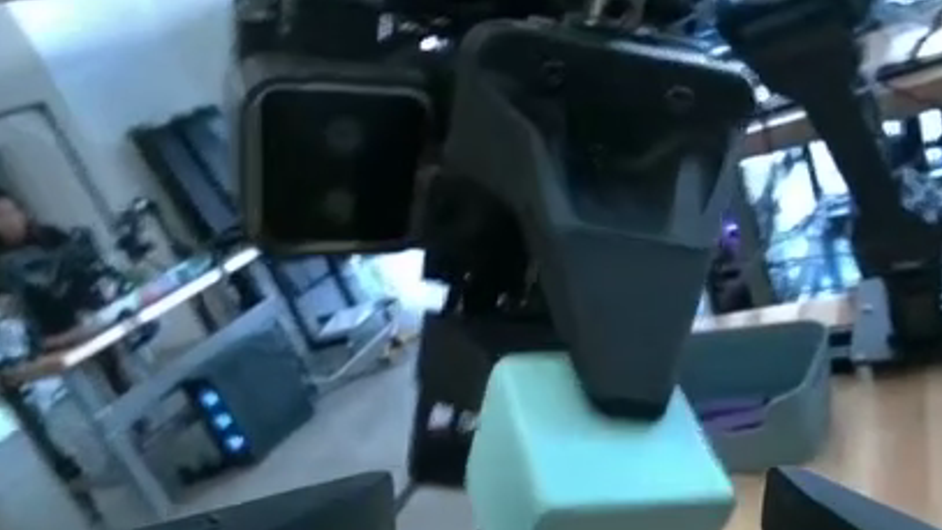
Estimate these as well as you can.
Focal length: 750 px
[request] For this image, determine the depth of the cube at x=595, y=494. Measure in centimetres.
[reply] 11.0 centimeters.
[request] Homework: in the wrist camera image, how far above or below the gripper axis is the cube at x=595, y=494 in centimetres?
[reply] 0.1 centimeters up.
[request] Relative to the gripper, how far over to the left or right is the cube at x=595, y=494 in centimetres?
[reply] 0.3 centimeters right.
